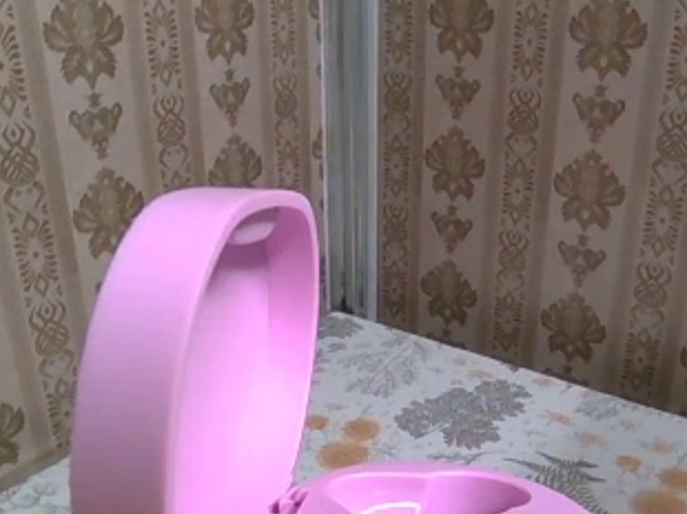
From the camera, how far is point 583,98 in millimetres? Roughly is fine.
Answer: 752
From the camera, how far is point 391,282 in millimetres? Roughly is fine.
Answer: 950
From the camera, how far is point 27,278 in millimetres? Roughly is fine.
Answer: 660
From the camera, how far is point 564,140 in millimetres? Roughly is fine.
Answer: 774
